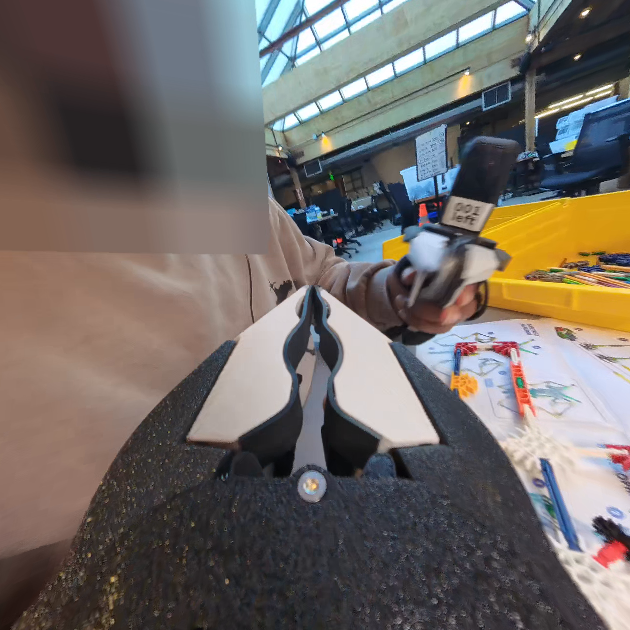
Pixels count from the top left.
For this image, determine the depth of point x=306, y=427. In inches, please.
10.9 inches
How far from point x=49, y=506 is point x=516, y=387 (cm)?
36.2 centimetres
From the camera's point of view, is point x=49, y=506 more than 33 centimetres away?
No
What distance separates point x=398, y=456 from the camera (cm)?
6.1 centimetres
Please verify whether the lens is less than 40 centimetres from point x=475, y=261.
Yes
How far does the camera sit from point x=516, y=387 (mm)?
241 millimetres
